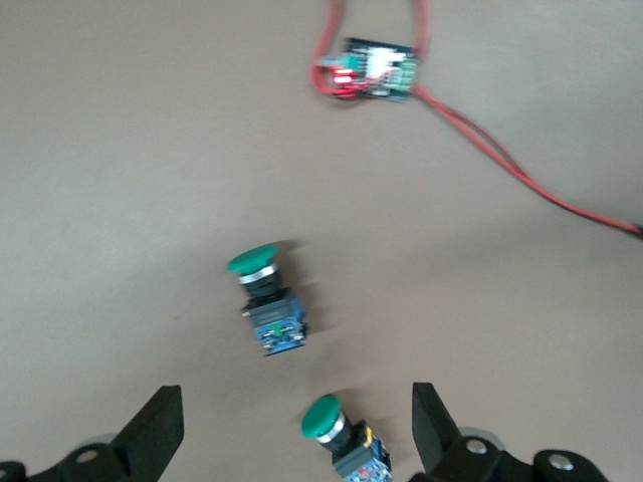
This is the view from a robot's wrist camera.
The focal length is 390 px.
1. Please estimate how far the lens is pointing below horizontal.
78 deg
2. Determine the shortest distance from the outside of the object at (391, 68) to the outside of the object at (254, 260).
0.126 meters
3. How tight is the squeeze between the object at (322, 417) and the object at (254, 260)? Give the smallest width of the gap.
0.123 meters
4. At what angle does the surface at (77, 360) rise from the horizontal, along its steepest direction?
0 deg
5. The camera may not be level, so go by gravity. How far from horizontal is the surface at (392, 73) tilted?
4 deg
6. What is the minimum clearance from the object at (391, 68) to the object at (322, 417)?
0.234 meters
